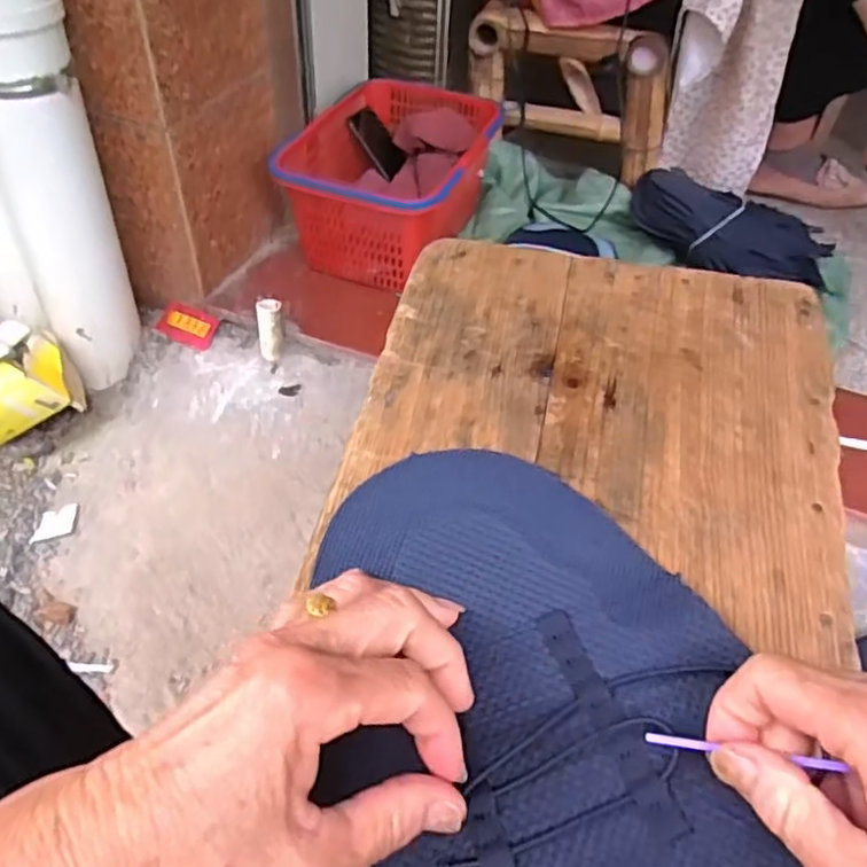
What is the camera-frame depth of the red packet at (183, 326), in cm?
103.3
